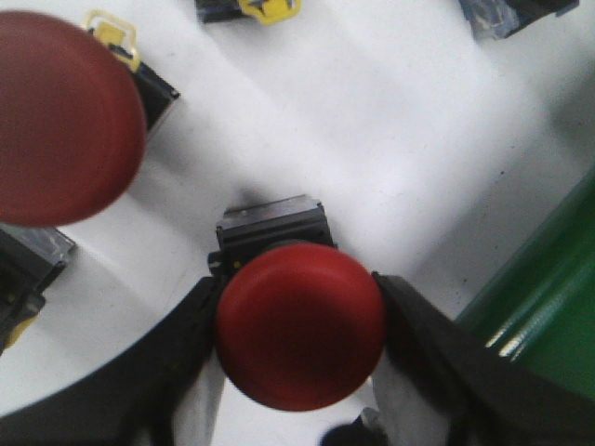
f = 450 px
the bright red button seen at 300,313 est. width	38 millimeters
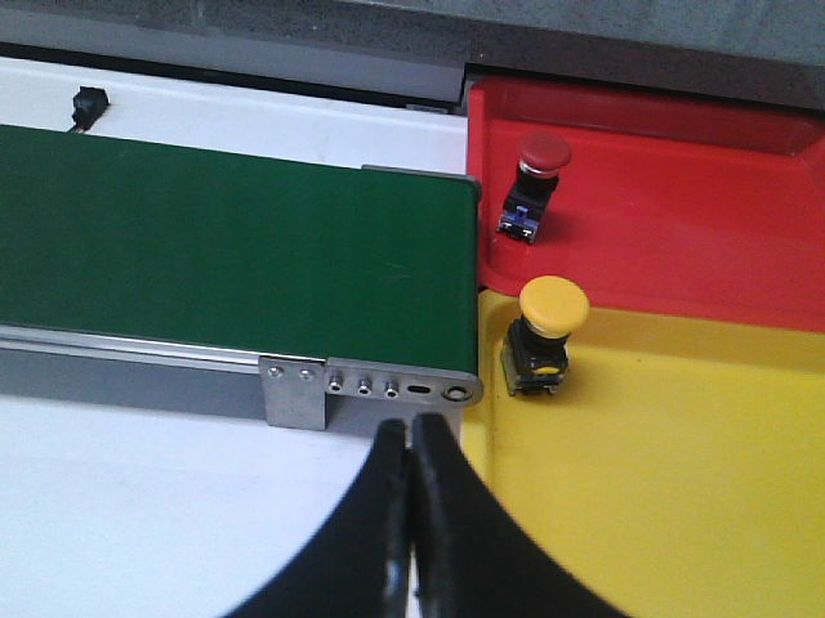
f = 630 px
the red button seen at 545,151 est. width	35 millimeters
